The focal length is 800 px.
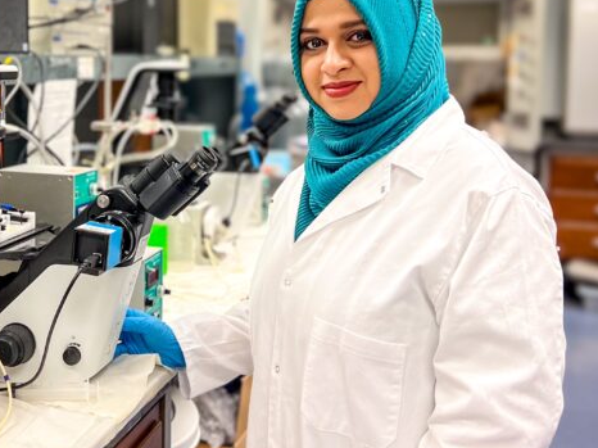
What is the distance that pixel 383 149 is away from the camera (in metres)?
1.20

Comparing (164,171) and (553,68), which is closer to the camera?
(164,171)

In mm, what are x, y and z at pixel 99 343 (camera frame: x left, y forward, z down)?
(323, 1269, 193)

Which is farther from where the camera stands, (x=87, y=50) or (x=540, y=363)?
(x=87, y=50)

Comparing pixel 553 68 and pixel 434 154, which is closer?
pixel 434 154

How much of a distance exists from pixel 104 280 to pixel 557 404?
68cm

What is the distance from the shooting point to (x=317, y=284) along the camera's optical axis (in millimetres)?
1179

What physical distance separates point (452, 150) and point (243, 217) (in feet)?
4.66

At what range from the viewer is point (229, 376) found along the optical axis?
146 centimetres

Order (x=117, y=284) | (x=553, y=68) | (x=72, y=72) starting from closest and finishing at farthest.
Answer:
(x=117, y=284) → (x=72, y=72) → (x=553, y=68)

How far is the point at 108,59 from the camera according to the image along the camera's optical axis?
229cm

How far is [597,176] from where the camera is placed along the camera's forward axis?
15.7ft

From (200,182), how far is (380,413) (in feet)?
1.43

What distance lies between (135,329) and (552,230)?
0.72m

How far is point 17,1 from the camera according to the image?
1.79 meters

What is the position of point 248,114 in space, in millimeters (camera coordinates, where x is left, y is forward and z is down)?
(242, 3797, -519)

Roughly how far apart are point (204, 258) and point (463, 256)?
4.06 feet

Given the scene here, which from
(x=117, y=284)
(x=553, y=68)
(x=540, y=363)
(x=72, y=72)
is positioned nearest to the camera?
(x=540, y=363)

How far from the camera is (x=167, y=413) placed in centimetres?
144

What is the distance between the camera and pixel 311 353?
1.16 meters

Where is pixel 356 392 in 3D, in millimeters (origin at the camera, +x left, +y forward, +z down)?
(-80, 1127, 237)

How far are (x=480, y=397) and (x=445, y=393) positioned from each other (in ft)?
0.19

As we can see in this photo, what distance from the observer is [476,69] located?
5233mm
